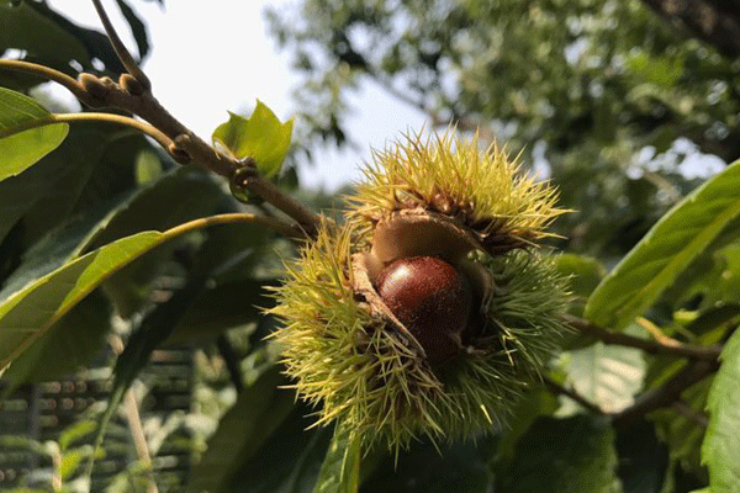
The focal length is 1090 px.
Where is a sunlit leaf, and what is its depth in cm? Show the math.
Pixel: (257, 138)
Edges: (218, 126), (286, 148)
Apparent size = √((286 - 218)² + (148 - 126)²) = 71 px
Real size ≈ 2.2 cm
Distance = focal length × real size / apparent size = 1090 × 2.2 / 71 = 33.8 cm
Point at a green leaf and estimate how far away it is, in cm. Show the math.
Pixel: (144, 348)
Edges: (90, 471), (191, 276)
Apparent size = √((191 - 90)² + (471 - 276)²) = 220 px
Real size ≈ 8.1 cm
Distance = focal length × real size / apparent size = 1090 × 8.1 / 220 = 40.1 cm
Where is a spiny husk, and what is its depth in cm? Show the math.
Pixel: (395, 365)
Edges: (274, 335), (550, 350)
Apparent size = √((550 - 274)² + (350 - 335)²) = 276 px
Real size ≈ 7.9 cm
Distance = focal length × real size / apparent size = 1090 × 7.9 / 276 = 31.2 cm
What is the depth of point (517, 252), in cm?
32.7
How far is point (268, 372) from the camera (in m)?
0.407
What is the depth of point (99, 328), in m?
0.441
